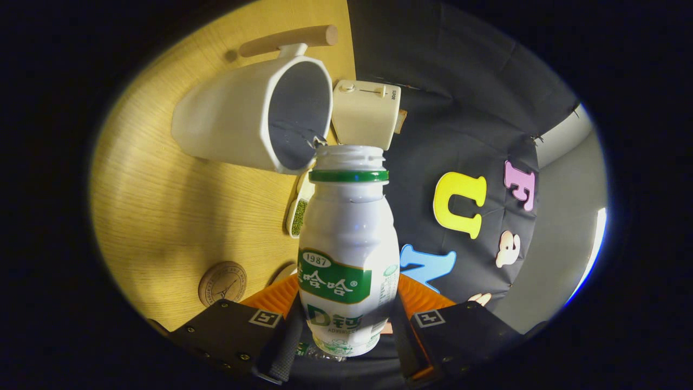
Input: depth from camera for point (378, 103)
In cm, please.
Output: Approximately 34.3cm.
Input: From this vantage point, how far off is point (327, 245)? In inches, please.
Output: Approximately 2.9in.
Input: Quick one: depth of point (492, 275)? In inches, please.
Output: Approximately 27.5in.
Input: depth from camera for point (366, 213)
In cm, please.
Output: Approximately 7.8cm.
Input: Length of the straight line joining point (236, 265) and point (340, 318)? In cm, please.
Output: Approximately 23.3cm.
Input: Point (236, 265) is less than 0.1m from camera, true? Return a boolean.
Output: False
